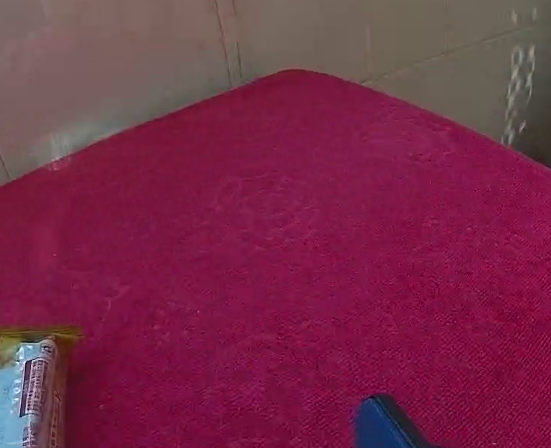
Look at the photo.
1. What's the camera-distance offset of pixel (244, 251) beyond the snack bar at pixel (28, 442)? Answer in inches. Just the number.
3.8
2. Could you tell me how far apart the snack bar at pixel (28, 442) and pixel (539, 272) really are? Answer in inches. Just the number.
8.5
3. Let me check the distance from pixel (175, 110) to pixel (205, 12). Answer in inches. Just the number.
3.2
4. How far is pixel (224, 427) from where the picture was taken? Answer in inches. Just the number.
5.6
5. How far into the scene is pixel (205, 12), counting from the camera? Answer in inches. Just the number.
12.7
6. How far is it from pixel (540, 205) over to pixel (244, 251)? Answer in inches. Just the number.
6.5
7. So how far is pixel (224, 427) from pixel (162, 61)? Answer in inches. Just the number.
10.5
